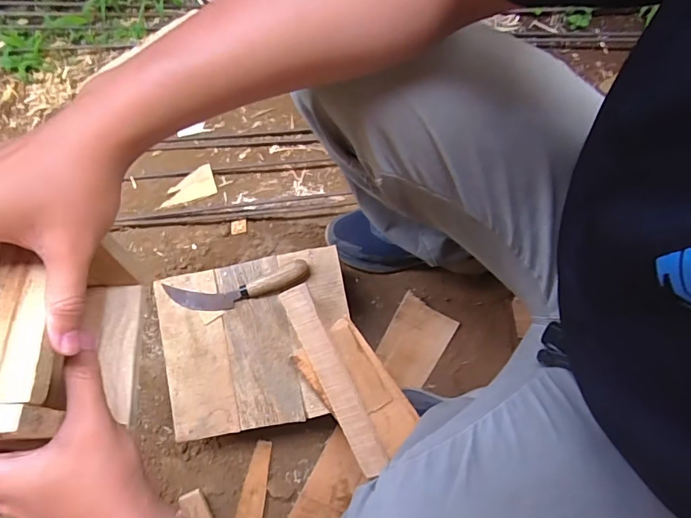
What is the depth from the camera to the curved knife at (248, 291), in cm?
65.6
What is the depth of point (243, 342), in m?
0.648
